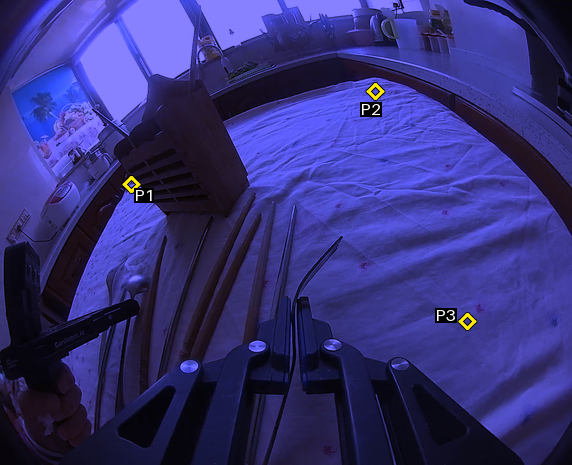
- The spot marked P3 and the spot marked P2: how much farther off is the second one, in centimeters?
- approximately 24.5 centimetres
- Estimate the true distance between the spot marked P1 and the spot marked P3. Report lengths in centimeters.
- approximately 76.2 centimetres
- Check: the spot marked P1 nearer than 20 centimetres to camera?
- no
